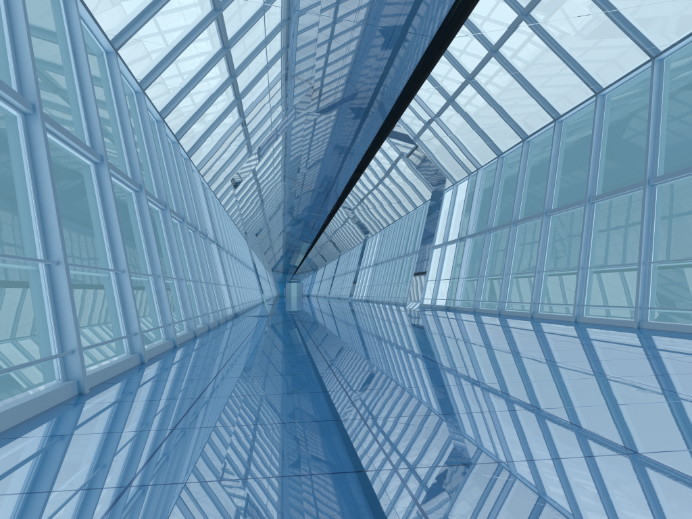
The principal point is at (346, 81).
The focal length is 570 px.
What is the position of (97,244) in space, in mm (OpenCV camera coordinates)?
(-9291, 6126, 21405)

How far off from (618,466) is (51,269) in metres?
4.10

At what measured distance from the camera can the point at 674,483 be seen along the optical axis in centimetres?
198

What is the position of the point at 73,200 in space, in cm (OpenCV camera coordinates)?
(-1149, 503, 2417)

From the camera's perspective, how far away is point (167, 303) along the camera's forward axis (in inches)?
320

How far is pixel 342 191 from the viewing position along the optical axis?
18.5 metres

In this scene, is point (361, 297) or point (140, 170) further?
point (361, 297)

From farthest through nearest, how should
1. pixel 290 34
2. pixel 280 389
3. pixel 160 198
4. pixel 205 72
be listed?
pixel 160 198 > pixel 205 72 > pixel 290 34 > pixel 280 389

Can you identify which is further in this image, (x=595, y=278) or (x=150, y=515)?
(x=595, y=278)

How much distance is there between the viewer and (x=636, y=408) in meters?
3.18

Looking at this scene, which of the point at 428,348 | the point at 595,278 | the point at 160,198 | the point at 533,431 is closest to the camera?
the point at 533,431

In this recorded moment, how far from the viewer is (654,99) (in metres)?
10.1

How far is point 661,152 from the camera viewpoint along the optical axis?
37957mm

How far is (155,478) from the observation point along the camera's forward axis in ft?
7.24

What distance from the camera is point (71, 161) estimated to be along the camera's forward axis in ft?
85.6

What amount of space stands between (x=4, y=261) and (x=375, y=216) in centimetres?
1671

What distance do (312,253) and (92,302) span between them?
27.7 m

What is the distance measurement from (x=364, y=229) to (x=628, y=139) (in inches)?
735

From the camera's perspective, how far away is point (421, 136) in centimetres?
1228

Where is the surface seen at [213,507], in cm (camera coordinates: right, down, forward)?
(-44, 141, 189)

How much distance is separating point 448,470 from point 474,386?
2.00m

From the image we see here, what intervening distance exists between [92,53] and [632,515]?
33113 mm

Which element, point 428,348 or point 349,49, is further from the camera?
point 349,49
